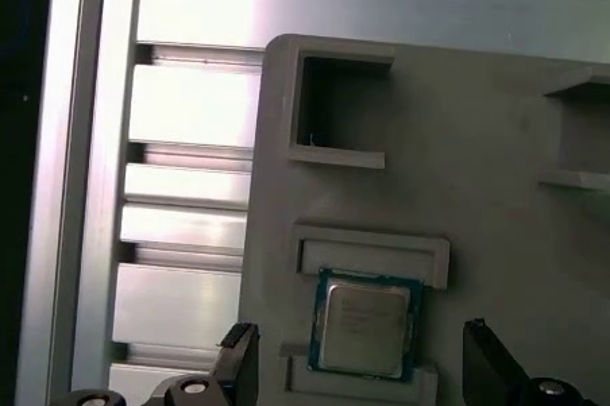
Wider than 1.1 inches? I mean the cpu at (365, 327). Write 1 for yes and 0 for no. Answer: 1
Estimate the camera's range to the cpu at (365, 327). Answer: 7.4 inches
